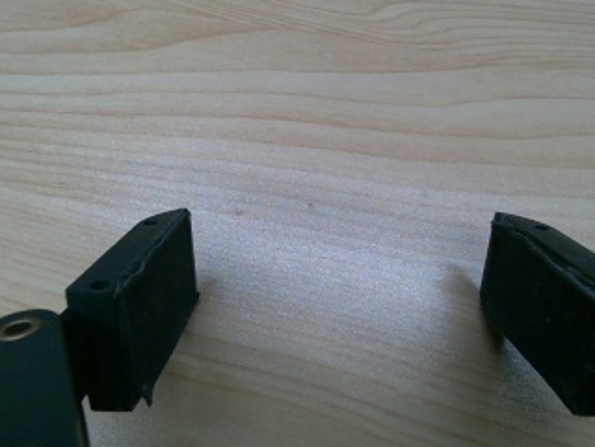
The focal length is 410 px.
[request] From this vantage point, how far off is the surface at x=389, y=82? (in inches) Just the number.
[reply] 5.4
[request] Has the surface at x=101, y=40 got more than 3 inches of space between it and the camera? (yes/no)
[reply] yes
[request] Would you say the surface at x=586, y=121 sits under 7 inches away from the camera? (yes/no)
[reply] yes
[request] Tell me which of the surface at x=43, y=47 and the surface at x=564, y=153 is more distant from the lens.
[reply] surface at x=43, y=47
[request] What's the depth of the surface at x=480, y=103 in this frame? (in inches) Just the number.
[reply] 5.2
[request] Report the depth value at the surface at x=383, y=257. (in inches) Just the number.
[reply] 4.2
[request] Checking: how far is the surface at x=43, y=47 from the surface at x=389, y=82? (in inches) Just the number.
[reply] 4.9
